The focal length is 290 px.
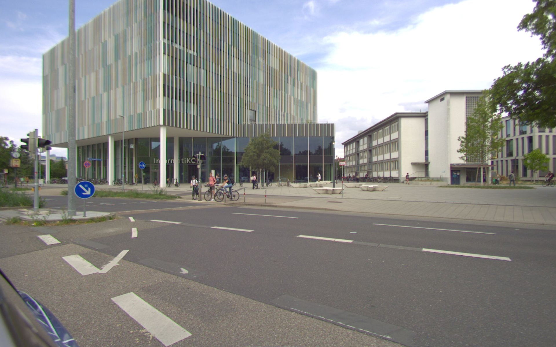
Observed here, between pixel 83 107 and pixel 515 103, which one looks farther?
pixel 83 107

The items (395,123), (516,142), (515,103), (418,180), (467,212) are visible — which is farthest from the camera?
(516,142)

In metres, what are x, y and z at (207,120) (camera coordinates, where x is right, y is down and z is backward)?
(-10.18, -7.76, -44.38)

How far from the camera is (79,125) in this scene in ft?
173

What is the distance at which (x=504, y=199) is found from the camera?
51.8 ft

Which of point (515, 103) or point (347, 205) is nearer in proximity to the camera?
point (347, 205)

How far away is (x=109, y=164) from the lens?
1847 inches

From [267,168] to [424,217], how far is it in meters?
21.0

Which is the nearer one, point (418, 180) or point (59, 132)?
point (418, 180)

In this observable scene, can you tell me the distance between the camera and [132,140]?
52.1m

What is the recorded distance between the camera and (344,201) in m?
16.5

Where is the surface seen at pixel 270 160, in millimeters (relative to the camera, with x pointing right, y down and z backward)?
(-335, -1215, -29575)

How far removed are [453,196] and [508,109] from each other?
586cm

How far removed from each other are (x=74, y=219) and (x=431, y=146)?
4715 centimetres

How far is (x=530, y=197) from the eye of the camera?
16366 millimetres

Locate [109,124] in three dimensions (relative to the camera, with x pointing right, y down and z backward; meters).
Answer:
(-26.22, -7.52, -46.06)

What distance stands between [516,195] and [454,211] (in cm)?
844

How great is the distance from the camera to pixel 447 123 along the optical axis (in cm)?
4042

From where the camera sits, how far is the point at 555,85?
1501 cm

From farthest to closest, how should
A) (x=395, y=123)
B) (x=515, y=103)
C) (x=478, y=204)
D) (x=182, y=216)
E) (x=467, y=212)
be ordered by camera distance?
(x=395, y=123) → (x=515, y=103) → (x=478, y=204) → (x=467, y=212) → (x=182, y=216)

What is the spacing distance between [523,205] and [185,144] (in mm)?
55335

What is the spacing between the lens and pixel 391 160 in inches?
2007

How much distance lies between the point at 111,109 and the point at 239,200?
1476 inches
